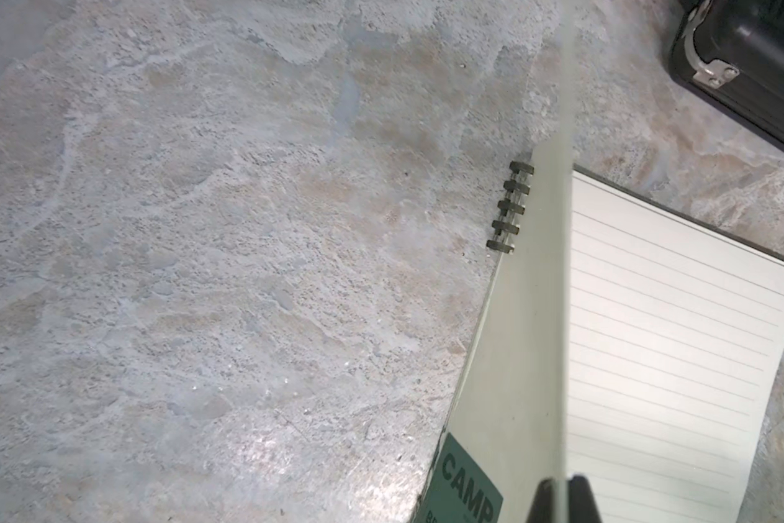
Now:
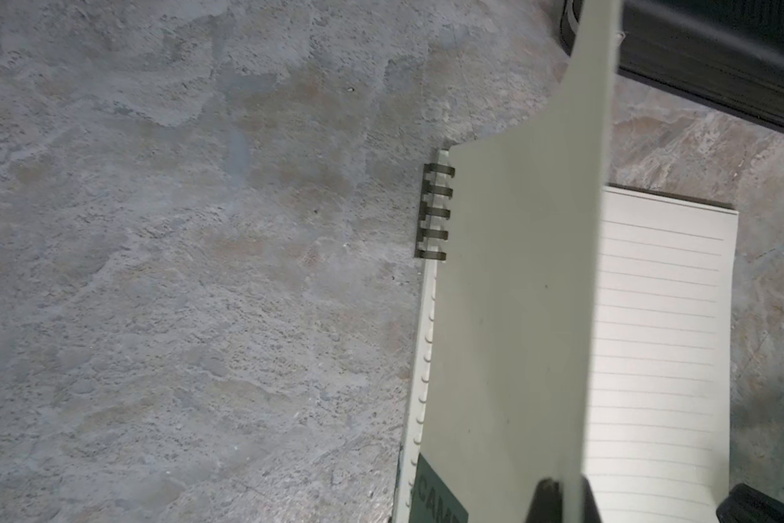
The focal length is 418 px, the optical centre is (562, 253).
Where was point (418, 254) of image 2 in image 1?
[489, 242]
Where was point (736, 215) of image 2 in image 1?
out of view
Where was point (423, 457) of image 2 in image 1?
[452, 435]
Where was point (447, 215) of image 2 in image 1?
[522, 212]
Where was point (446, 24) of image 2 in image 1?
[562, 24]
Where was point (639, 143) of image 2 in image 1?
[720, 179]
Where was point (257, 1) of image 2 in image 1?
out of view
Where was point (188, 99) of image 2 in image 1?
[314, 41]
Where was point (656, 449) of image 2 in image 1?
[675, 483]
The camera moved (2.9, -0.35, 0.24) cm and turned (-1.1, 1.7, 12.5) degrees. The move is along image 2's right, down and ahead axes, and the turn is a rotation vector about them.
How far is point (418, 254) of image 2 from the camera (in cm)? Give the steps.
Match in image 1: (489, 242)
Lens distortion: small
Corrected for the turn = (489, 242) rotated by (1.1, -1.7, -12.5) degrees = (475, 251)
Parallax in x = 475 − 418 = 57 px
Pixels from centre = 475 − 562 = -87 px
Depth = (focal length × move right − pixels from centre × move ahead) / parallax = (418 × 2.9 − (-87) × 0.24) / 57 = (1212.2 − (-20.88)) / 57 = 1233.08 / 57 = 21.6 cm
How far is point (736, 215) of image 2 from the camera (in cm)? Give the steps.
Match in image 1: out of view, so can't triangulate
Depth by eye ≈ 26.4 cm
